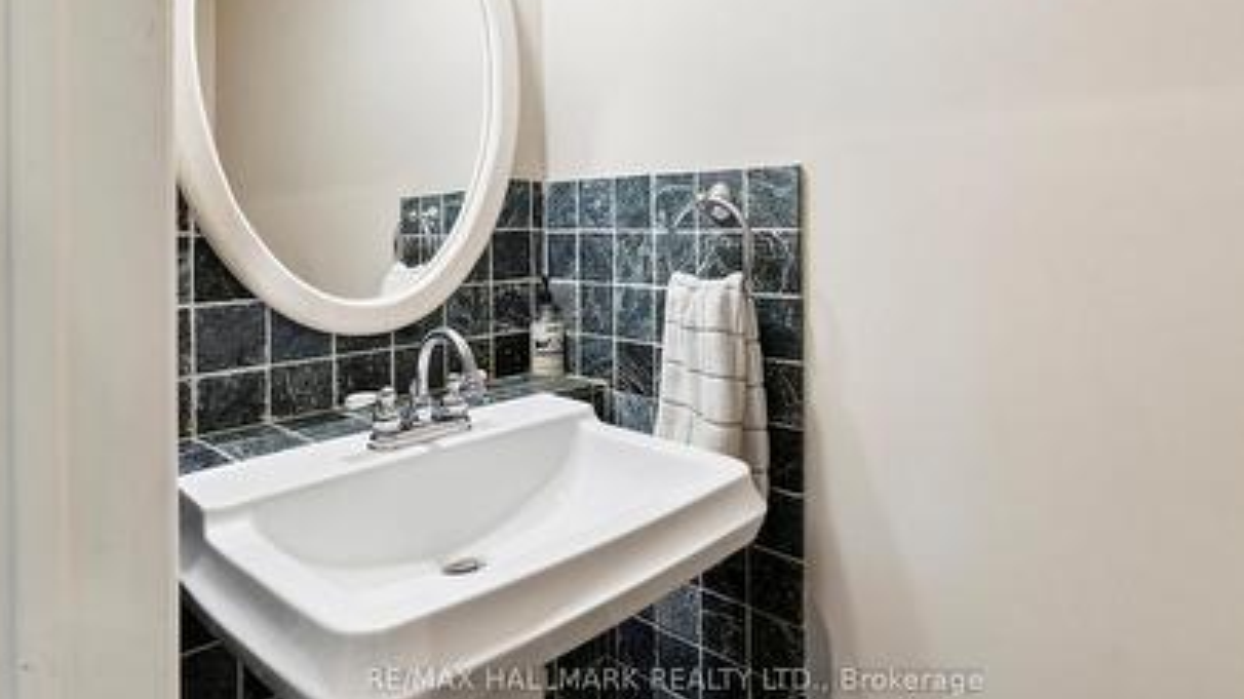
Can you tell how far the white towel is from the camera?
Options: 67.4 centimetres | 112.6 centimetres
112.6 centimetres
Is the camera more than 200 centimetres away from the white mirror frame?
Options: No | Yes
No
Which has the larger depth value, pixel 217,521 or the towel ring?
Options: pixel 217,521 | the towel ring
the towel ring
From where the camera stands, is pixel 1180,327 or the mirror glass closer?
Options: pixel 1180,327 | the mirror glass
pixel 1180,327
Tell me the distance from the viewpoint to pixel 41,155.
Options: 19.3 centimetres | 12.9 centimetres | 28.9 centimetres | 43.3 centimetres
43.3 centimetres
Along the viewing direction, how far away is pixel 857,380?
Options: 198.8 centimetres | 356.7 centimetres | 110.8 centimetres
110.8 centimetres
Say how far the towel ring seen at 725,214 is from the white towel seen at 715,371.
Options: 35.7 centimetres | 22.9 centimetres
22.9 centimetres
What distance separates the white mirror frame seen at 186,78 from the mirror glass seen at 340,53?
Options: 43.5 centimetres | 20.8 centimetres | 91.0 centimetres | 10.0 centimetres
20.8 centimetres
